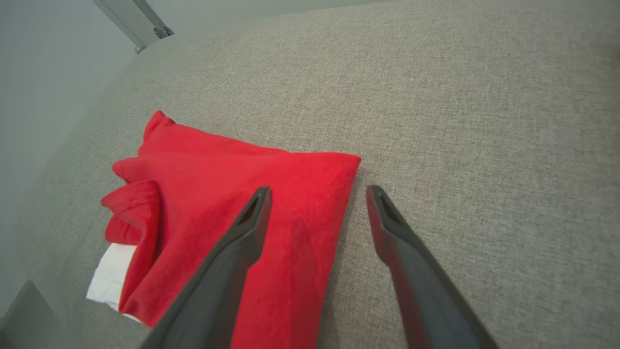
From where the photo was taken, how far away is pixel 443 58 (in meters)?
0.187

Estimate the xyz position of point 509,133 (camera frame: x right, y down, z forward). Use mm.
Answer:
(122, -24, 142)

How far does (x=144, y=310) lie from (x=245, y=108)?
0.587 feet

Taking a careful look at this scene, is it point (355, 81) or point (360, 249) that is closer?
point (360, 249)

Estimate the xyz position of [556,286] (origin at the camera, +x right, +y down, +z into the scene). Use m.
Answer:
(0.114, 0.053, 0.104)

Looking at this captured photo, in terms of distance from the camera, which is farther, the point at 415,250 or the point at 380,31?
the point at 380,31

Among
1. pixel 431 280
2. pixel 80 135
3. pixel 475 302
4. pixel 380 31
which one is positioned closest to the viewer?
pixel 431 280

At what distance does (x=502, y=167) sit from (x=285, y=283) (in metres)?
0.142

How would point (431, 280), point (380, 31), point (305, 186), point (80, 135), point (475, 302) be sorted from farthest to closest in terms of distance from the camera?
point (80, 135) → point (380, 31) → point (305, 186) → point (475, 302) → point (431, 280)

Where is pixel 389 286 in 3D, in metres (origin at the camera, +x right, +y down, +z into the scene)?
(0.043, 0.061, 0.126)

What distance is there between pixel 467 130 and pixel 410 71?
69mm

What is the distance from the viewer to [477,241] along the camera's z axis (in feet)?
0.400

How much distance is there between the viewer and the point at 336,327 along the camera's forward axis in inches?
5.02

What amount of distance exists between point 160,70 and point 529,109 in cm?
43.6

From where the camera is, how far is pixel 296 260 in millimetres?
143

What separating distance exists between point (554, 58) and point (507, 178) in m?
0.106

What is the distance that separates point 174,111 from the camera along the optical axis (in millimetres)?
277

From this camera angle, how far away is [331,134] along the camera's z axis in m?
0.184

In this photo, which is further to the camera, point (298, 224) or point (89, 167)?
point (89, 167)

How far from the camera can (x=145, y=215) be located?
0.586 feet

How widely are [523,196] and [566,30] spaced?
0.496 ft

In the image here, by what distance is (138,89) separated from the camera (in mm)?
348

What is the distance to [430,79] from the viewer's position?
180mm
